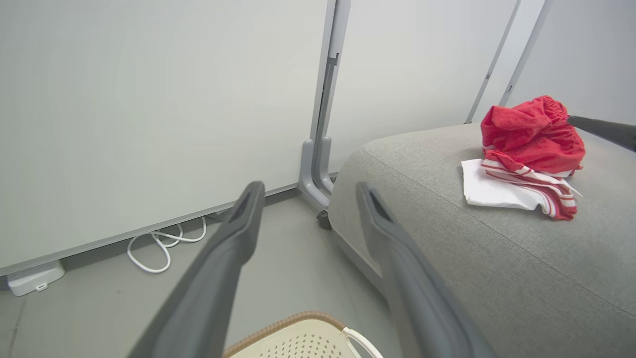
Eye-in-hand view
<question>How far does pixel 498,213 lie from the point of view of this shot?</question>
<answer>35.4 centimeters</answer>
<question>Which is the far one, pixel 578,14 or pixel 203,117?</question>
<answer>Pixel 578,14</answer>
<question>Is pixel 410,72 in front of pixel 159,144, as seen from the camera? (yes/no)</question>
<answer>No</answer>
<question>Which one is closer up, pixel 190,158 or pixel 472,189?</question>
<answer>Pixel 472,189</answer>
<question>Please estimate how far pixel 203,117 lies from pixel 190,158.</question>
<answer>10.9 centimeters</answer>
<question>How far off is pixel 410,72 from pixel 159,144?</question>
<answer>86.6 centimeters</answer>
